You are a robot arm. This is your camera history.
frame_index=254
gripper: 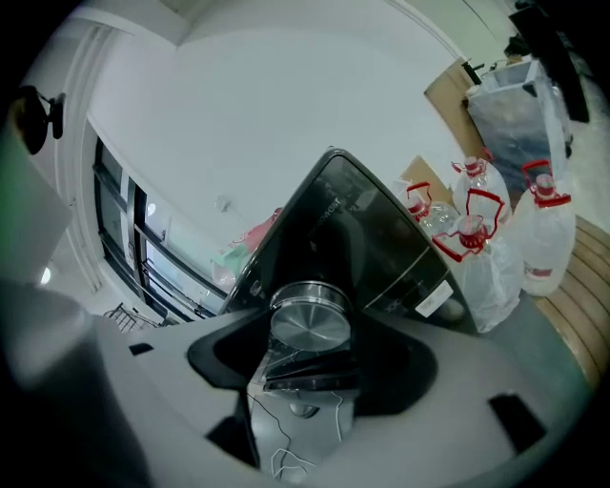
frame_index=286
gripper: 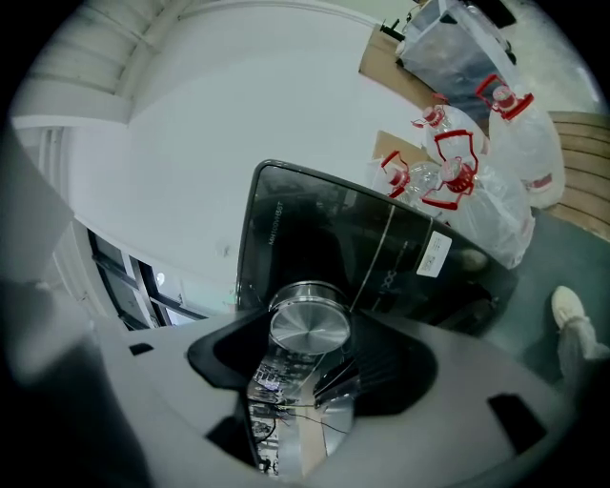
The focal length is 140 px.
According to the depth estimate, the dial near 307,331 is 9 cm from the camera.
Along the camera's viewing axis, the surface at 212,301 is 129 cm out.
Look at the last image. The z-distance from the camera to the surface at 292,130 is 66 cm.
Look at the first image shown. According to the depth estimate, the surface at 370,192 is 8 cm from the camera.
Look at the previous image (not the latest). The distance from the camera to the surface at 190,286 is 173 cm.
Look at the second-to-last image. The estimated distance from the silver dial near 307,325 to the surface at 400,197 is 68 cm.
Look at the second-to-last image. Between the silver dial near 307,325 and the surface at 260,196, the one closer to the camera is the silver dial near 307,325.
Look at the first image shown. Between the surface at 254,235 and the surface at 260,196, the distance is 59 cm.
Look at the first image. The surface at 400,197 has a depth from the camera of 56 cm.
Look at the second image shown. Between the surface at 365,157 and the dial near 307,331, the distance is 92 cm.
